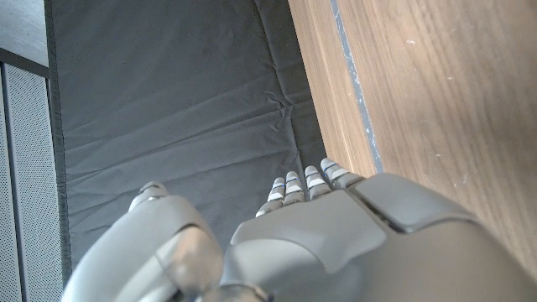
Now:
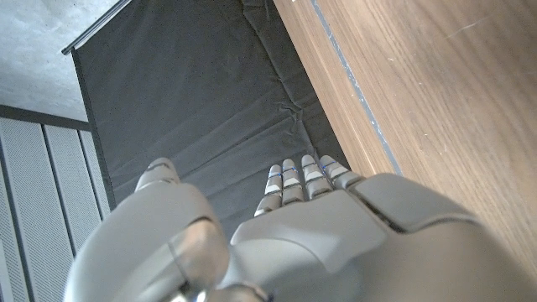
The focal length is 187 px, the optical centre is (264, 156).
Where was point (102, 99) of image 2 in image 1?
[70, 45]
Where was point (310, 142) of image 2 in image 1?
[294, 142]
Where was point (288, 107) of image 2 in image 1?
[277, 100]
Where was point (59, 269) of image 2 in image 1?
out of view
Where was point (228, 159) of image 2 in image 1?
[202, 143]
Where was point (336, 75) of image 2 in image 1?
[334, 68]
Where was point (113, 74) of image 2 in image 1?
[87, 19]
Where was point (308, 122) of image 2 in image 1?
[296, 120]
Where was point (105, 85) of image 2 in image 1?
[75, 29]
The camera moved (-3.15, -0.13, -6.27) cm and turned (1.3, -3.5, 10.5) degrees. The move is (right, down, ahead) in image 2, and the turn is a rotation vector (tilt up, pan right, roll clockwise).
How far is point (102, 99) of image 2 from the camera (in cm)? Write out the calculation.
Match in image 1: (70, 45)
Lens distortion: small, but non-square pixels can throw off triangulation
Depth by eye ≈ 79.1 cm
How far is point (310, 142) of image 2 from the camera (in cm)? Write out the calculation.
Match in image 1: (294, 142)
Lens distortion: small
With the camera's turn undone = (294, 142) rotated by (-1.3, 3.5, -10.5) degrees = (303, 140)
Shift in x = 303 − 310 = -7 px, too small to triangulate
Depth by eye ≈ 57.0 cm
